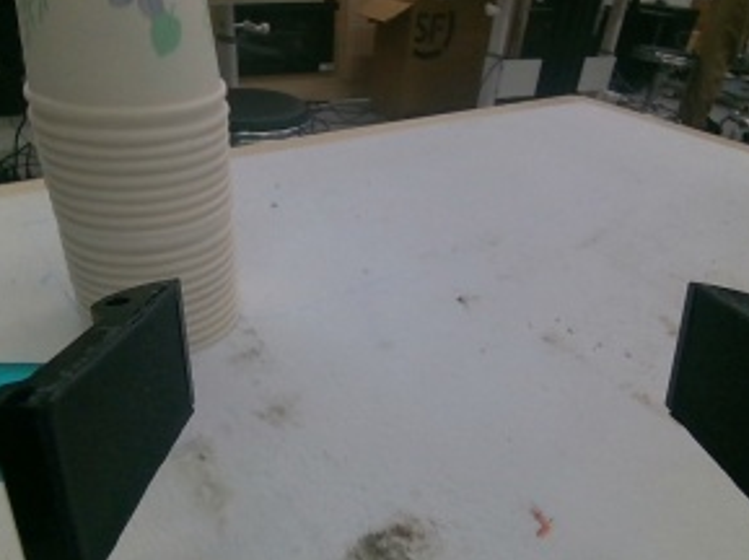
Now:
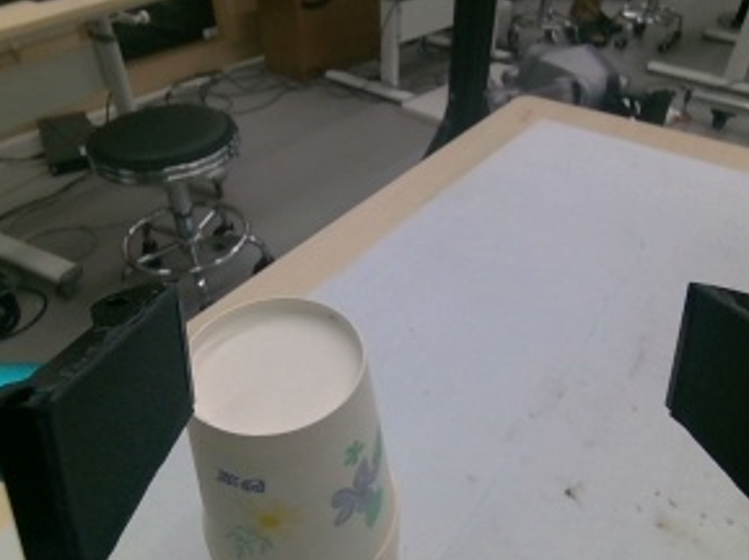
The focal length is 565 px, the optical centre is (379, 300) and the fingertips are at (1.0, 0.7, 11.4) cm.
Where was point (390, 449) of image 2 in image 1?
[296, 238]
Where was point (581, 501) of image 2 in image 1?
[471, 307]
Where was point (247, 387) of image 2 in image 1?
out of view
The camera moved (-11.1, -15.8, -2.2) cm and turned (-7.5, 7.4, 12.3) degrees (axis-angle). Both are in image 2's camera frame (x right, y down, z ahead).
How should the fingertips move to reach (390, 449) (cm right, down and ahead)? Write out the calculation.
In image 1: (296, 238)
Lens distortion: small
Corrected for the turn = (296, 238) rotated by (7.5, -7.4, -12.3) degrees = (197, 187)
Shift in y = 187 − 449 = -262 px
Pixels from centre = 187 − 300 = -113 px
Depth = (focal length × move down − pixels from centre × move ahead) ÷ shift = (565 × (-15.8) − (-113) × (-2.2)) ÷ (-262) = (-8927 − 248.6) ÷ (-262) = -9175.6 ÷ (-262) = 35.0 cm
Right of the camera = (x − centre x) × depth ÷ focal length = (390 − 379) × 35.0 ÷ 565 = 0.7 cm
Down from the camera = (y − centre y) × depth ÷ focal length = (449 − 300) × 35.0 ÷ 565 = 9.2 cm
Offset = (right, down, depth) − fingertips = (0.7, 9.2, 35.0) − (1.0, 0.7, 11.4) = (-0.3, 8.5, 23.6) cm
Between the fingers? no
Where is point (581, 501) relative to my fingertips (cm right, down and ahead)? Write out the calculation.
In image 1: (471, 307)
Lens distortion: small
Corrected for the turn = (471, 307) rotated by (7.5, -7.4, -12.3) degrees = (390, 222)
Shift in y = 222 − 501 = -279 px
Pixels from centre = 222 − 300 = -78 px
Depth = (focal length × move down − pixels from centre × move ahead) ÷ shift = (565 × (-15.8) − (-78) × (-2.2)) ÷ (-279) = (-8927 − 171.6) ÷ (-279) = -9098.6 ÷ (-279) = 32.6 cm
Right of the camera ≈ 11.8 cm
Down from the camera ≈ 11.7 cm
Offset = (right, down, depth) − fingertips = (11.8, 11.7, 32.6) − (1.0, 0.7, 11.4) = (10.8, 11.0, 21.2) cm
Between the fingers? no
